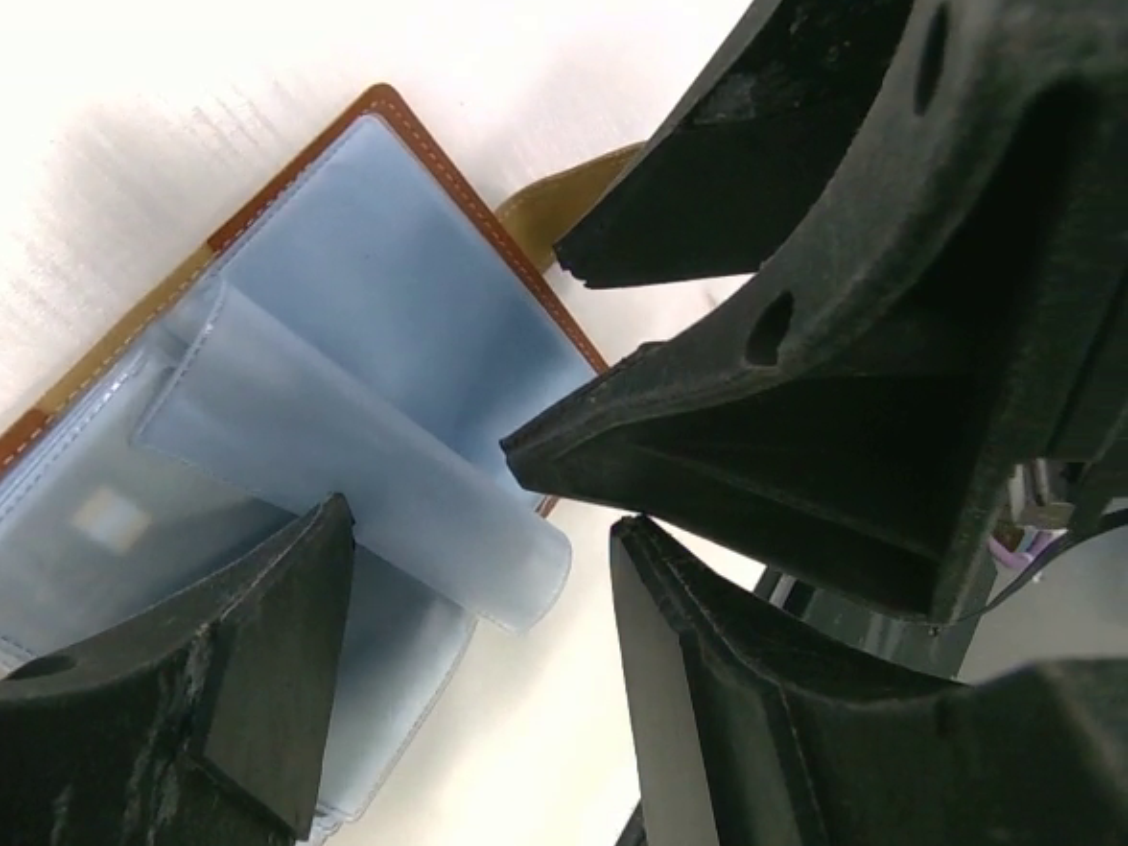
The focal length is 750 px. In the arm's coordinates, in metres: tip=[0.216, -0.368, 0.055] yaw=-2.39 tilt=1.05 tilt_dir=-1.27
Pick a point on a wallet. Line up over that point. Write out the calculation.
Wallet: pixel (353, 342)
Going straight down, the gripper lands at: (456, 529)
Gap right in the picture ≈ -0.018 m
Gap up in the picture ≈ 0.039 m
Picture right, in the arm's axes = (cos(yaw), sin(yaw)) = (cos(-2.39), sin(-2.39)) = (-0.731, -0.683)
Picture up, in the arm's axes = (-sin(yaw), cos(yaw)) = (0.683, -0.731)
Move = gap right × picture right + gap up × picture up = -0.018 × (-0.731, -0.683) + 0.039 × (0.683, -0.731) = (0.040, -0.016) m
Target = tip + move = (0.216, -0.368) + (0.040, -0.016) = (0.256, -0.384) m
Distance to move = √(0.040² + (-0.016)²) = 0.043 m
Already lined up (within 0.02 m)? 0.043 ≥ 0.02, so no
